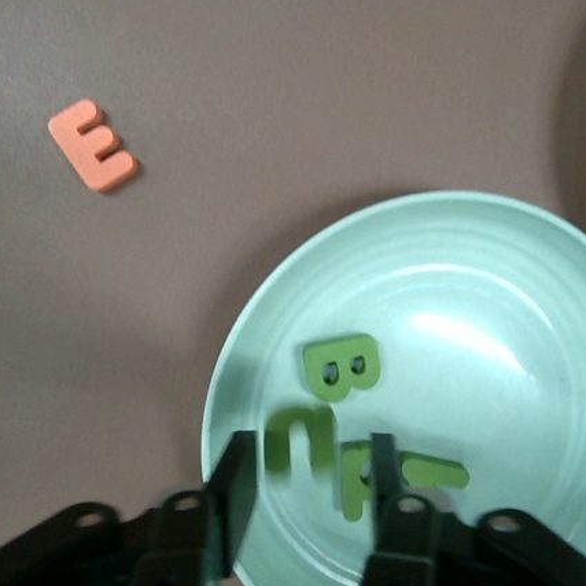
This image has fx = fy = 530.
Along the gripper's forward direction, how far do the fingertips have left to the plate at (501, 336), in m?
0.077 m
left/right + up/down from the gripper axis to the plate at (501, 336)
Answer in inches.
right: 3.1 in / up: 1.1 in
